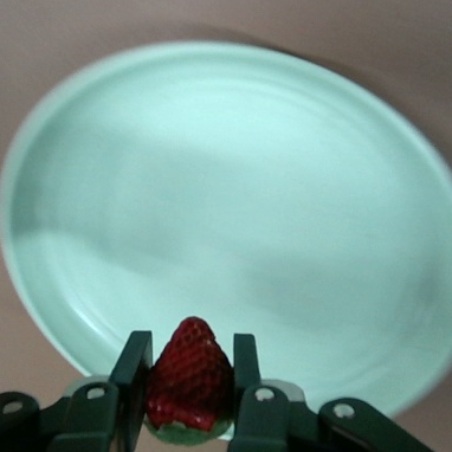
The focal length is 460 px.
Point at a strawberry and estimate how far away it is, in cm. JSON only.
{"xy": [189, 385], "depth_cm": 13.1}
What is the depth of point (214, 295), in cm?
22.5
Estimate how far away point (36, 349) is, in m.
0.282
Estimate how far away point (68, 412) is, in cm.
11.0
